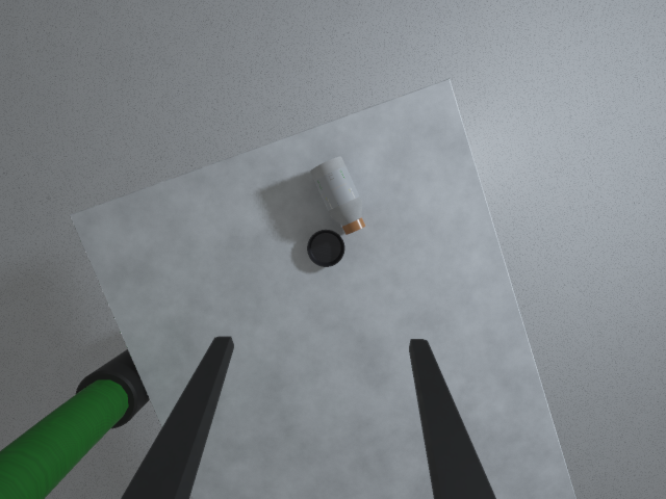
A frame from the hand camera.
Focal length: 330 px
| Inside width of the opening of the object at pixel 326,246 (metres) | 0.05 |
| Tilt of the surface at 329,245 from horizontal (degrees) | 0 |
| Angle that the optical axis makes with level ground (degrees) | 84 |
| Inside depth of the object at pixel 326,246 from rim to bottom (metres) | 0.01 |
